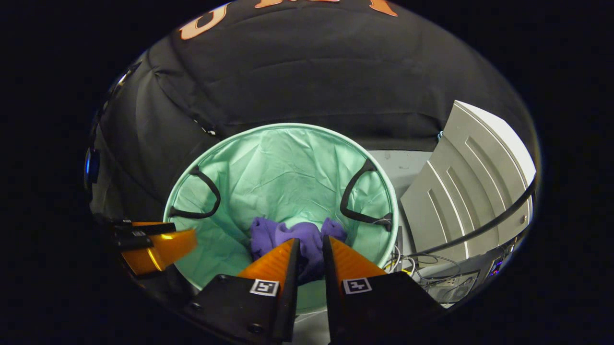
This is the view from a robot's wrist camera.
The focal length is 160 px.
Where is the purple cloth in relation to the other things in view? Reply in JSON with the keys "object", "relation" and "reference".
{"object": "purple cloth", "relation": "in", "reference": "light green hamper"}
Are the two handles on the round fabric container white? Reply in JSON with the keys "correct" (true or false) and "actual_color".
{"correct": false, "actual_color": "black"}
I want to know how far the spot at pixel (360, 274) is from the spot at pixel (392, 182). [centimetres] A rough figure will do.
78
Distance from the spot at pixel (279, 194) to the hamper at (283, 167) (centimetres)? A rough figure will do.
13
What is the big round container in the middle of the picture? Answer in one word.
Hamper
